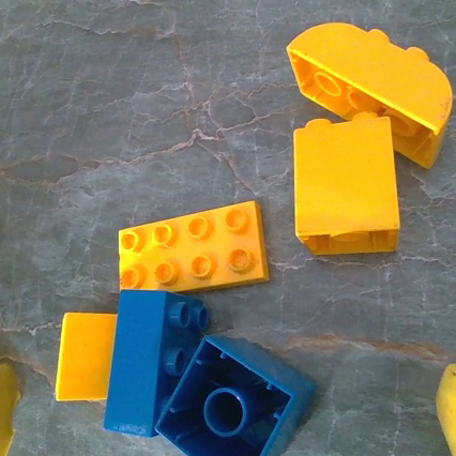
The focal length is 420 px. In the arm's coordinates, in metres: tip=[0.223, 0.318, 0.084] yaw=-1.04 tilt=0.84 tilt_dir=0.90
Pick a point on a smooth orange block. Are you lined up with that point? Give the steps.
Smooth orange block: pixel (349, 70)
Spot straight below the gripper: (265, 380)
Error right in the picture ≈ 0.031 m
Error up in the picture ≈ 0.101 m
Picture right, in the arm's axes = (cos(yaw), sin(yaw)) = (cos(-1.04), sin(-1.04)) = (0.506, -0.862)
Picture up, in the arm's axes = (-sin(yaw), cos(yaw)) = (0.862, 0.506)
Move = error right · picture right + error up · picture up = 0.031 · (0.506, -0.862) + 0.101 · (0.862, 0.506) = (0.103, 0.024) m
Target = tip + move = (0.223, 0.318) + (0.103, 0.024) = (0.326, 0.342) m
Length of the move = √(0.103² + 0.024²) = 0.106 m
Lined up (within 0.02 m)? 0.106 ≥ 0.02, so no
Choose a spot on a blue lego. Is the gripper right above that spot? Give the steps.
Blue lego: pixel (160, 327)
Spot straight below the gripper: (265, 380)
Error right in the picture ≈ -0.039 m
Error up in the picture ≈ 0.017 m
Picture right, in the arm's axes = (cos(yaw), sin(yaw)) = (cos(-1.04), sin(-1.04)) = (0.506, -0.862)
Picture up, in the arm's axes = (-sin(yaw), cos(yaw)) = (0.862, 0.506)
Move = error right · picture right + error up · picture up = -0.039 · (0.506, -0.862) + 0.017 · (0.862, 0.506) = (-0.005, 0.042) m
Target = tip + move = (0.223, 0.318) + (-0.005, 0.042) = (0.218, 0.360) m
Length of the move = √((-0.005)² + 0.042²) = 0.042 m
Lined up (within 0.02 m)? 0.042 ≥ 0.02, so no
